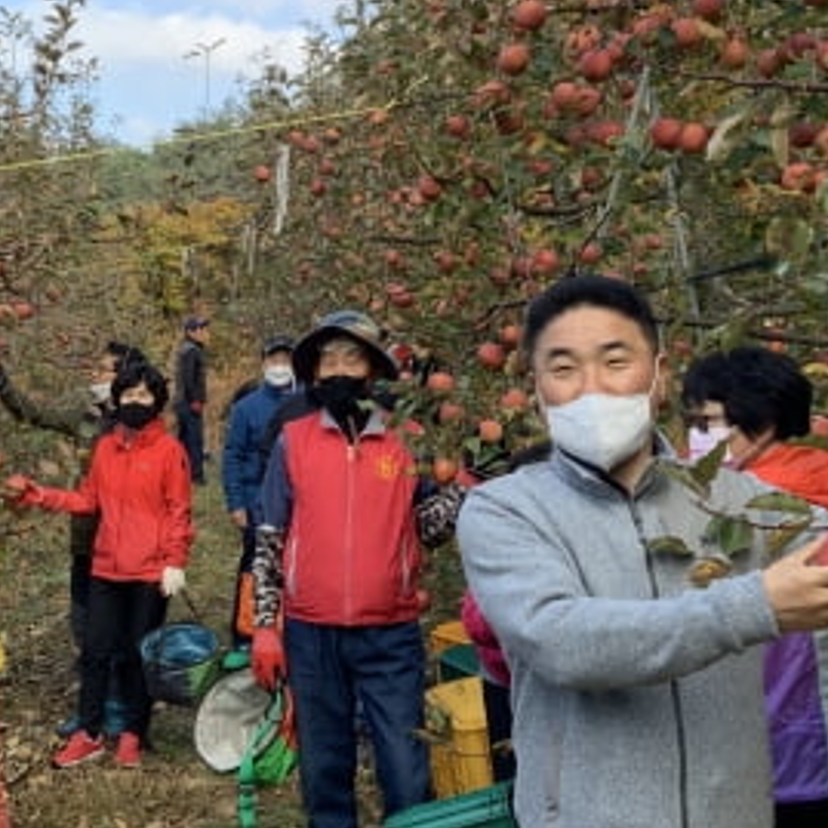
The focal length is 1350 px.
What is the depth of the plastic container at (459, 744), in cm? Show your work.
Edge pixels: (452, 679), (465, 794)
Actual size ~ 35.7 cm
Apparent size = sqrt((465 - 452)**2 + (794 - 679)**2) = 116 px
Distance from the camera = focal length * actual size / apparent size = 1350 * 35.7 / 116 = 415.5 cm
